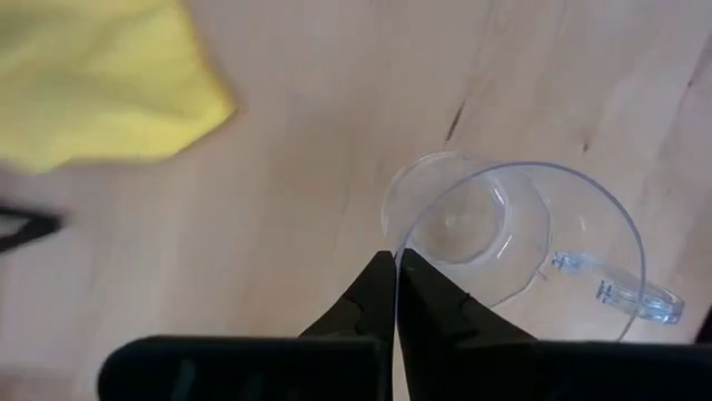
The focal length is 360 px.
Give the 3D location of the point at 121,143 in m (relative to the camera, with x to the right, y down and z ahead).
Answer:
(-0.117, -0.030, 0.177)

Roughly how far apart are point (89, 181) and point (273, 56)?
0.421 feet

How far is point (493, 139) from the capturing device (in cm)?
22.0

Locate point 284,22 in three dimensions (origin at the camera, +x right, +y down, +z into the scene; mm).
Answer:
(-41, -100, 198)

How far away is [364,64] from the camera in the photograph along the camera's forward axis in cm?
20.5

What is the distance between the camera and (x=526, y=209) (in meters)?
0.227

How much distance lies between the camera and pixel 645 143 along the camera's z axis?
0.745 feet

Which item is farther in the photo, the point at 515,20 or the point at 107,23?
the point at 515,20

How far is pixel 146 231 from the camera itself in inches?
8.47

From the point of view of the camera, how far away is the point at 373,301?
2.76 inches

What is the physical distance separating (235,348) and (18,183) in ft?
0.817

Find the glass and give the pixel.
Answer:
(523, 235)

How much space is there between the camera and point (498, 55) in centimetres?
21.0

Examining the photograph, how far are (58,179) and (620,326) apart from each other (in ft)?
1.239

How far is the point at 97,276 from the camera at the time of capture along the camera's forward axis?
218 mm

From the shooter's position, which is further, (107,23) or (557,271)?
(557,271)

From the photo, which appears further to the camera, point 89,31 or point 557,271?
point 557,271

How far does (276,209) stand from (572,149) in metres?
0.188
